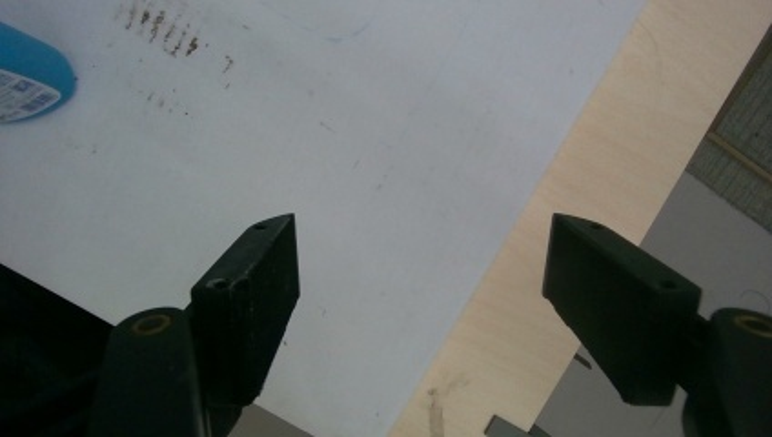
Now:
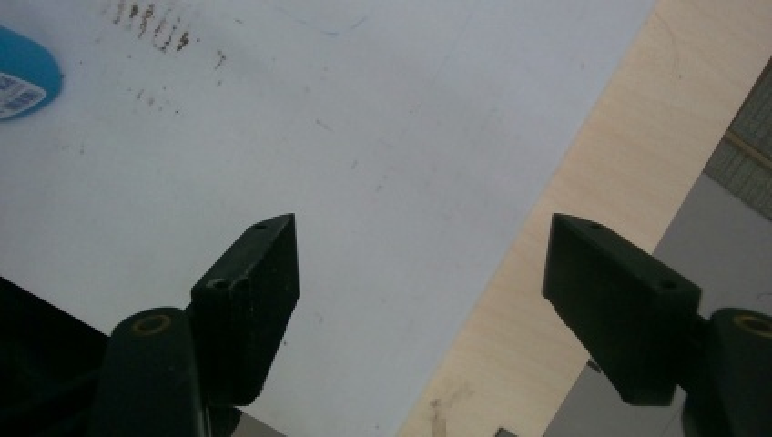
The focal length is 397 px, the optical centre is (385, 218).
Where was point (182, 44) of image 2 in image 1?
[192, 49]
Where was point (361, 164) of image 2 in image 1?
[362, 164]
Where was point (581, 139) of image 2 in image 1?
[570, 141]
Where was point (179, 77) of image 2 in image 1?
[188, 80]
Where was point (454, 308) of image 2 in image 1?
[450, 301]
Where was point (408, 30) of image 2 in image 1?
[407, 36]
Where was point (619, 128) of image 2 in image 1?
[606, 130]
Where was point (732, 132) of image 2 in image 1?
[717, 134]
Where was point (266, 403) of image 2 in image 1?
[270, 393]
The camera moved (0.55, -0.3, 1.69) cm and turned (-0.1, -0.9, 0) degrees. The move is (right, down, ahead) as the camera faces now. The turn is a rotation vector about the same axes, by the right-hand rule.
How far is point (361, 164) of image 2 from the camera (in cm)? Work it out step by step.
Same point in image 1: (362, 164)
Lens distortion: small
Without the rotation = (362, 164) rotated by (0.1, 0.9, 0) degrees = (368, 163)
Shift in x = 368 - 361 = 7 px, too small to triangulate
Depth ~ 32.2 cm
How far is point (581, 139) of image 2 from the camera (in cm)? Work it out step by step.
Same point in image 1: (570, 141)
Lens distortion: small
Without the rotation = (570, 141) rotated by (0.1, 0.9, 0) degrees = (578, 140)
Shift in x = 578 - 581 = -3 px, too small to triangulate
Depth ~ 34.6 cm
